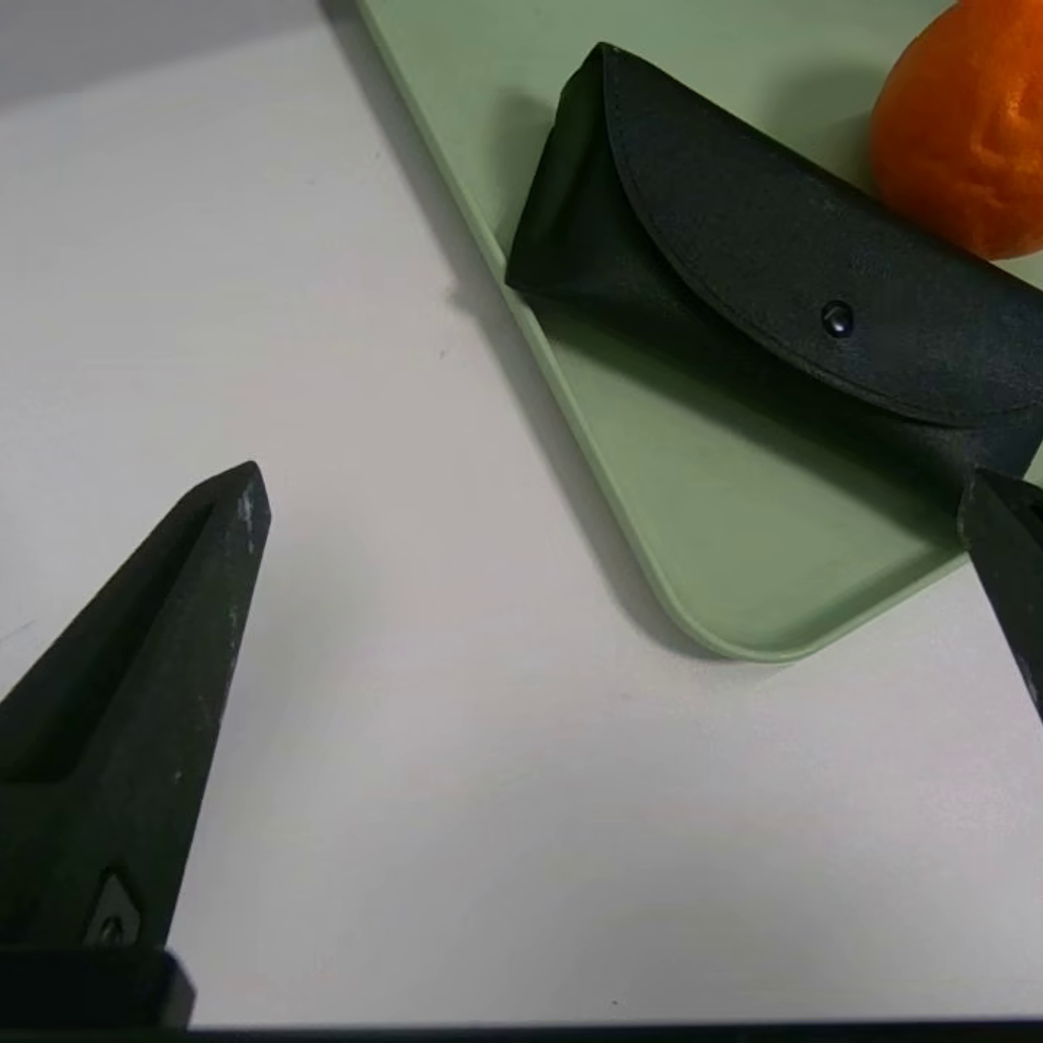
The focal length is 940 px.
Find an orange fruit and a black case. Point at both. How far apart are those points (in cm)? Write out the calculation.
Orange fruit: pixel (1019, 106), depth ≈ 24.1 cm
Black case: pixel (697, 241), depth ≈ 23.7 cm
Offset in the image plane ≈ 9.3 cm
Depth offset = 24.1 - 23.7 = 0.4 cm
Straight-line distance = √(offset in the image plane² + depth offset²) = √(9.3² + 0.4²) = 9.3 cm
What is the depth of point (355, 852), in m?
0.228
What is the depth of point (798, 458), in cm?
27.6
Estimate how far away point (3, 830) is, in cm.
6.9
